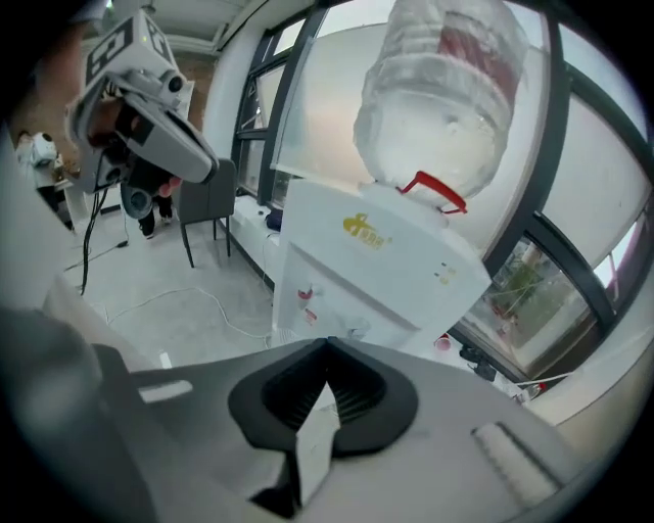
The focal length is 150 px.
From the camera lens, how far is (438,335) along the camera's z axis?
15.0 cm

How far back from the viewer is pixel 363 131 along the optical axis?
19.9 centimetres

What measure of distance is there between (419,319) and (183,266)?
1.524m

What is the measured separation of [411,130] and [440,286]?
0.186m

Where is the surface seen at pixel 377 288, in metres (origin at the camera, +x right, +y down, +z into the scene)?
(0.062, 0.034, 0.179)

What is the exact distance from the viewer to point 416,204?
0.195 m

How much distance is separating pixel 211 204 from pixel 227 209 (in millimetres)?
134

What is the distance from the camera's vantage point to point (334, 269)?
21.0 centimetres

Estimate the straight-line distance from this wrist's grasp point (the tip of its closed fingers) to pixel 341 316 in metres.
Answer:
0.184

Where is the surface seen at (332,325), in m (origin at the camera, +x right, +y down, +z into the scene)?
(0.013, 0.133, 0.302)

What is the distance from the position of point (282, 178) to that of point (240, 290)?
102.0 centimetres

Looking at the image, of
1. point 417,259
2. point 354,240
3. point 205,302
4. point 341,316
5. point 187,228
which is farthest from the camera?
point 187,228

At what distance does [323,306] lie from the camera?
0.998ft

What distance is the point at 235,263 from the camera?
1.207 m

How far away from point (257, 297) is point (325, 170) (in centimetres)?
98.6

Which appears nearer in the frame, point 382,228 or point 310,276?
point 382,228

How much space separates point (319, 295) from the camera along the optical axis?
0.987ft

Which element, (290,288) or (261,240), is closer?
(290,288)

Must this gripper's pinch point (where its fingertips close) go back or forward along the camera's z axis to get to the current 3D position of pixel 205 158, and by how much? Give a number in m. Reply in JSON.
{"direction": "back", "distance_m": 0.019}

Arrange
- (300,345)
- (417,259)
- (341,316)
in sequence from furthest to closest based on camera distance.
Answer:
(341,316) → (417,259) → (300,345)

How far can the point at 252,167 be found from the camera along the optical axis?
158.6cm

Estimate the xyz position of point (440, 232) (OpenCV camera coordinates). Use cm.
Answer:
(13.3, -3.3, 15.3)

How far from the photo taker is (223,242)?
1364 mm

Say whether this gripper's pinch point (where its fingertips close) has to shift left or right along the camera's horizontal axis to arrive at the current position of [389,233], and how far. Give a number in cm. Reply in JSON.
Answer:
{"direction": "right", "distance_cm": 7.2}

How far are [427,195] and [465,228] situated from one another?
0.617 meters

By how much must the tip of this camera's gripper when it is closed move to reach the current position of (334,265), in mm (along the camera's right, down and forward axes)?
(18, -47, 101)
